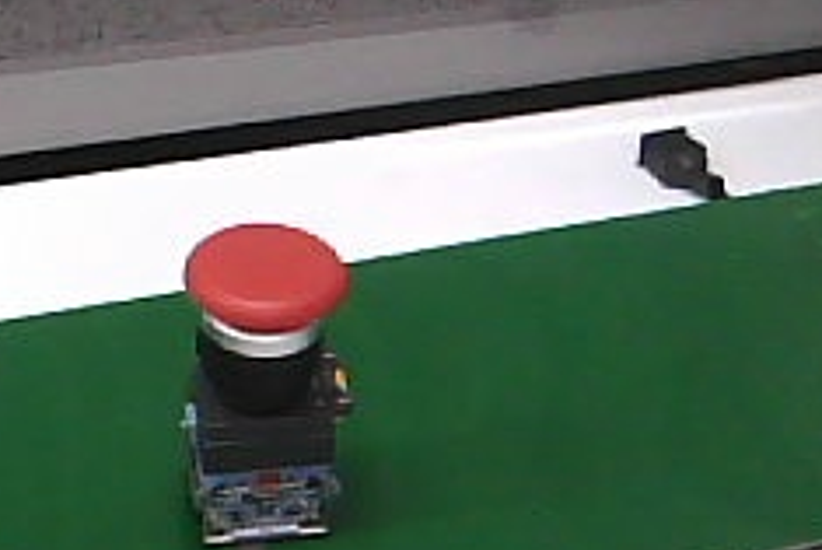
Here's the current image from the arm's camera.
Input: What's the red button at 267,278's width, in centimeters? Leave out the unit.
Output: 3.6
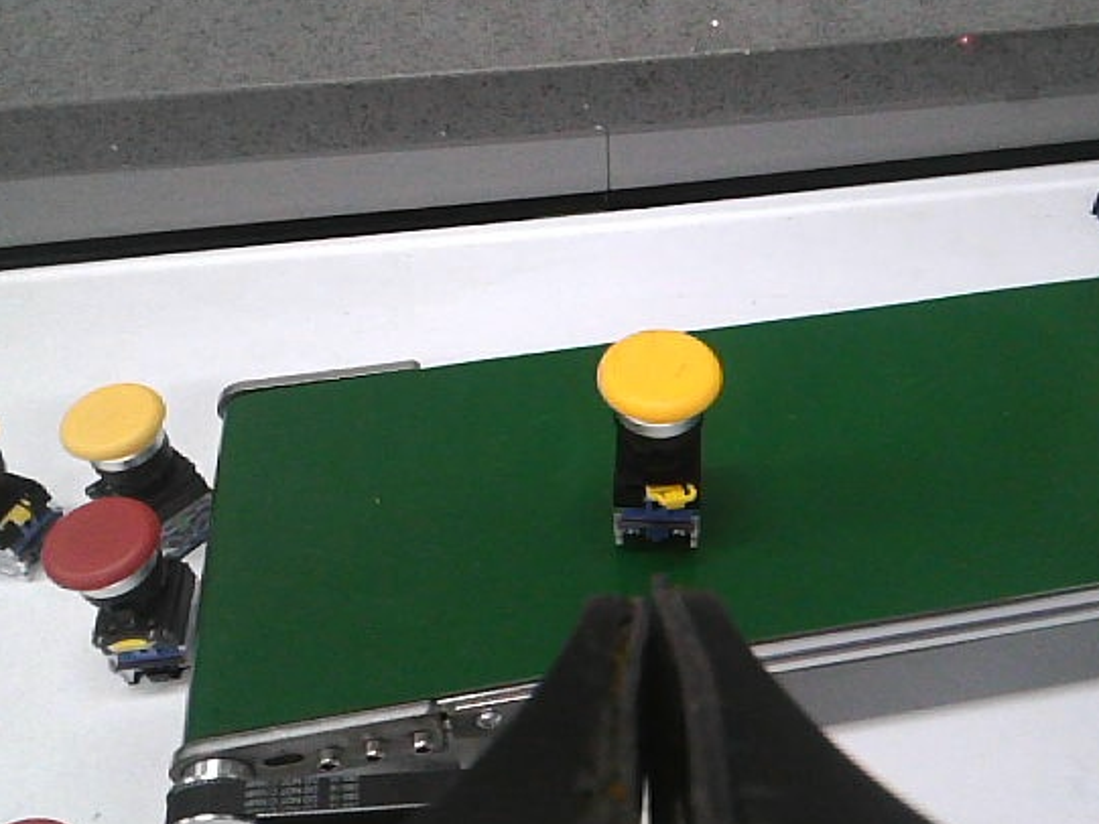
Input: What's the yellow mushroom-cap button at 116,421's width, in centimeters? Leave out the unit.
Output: 3.7
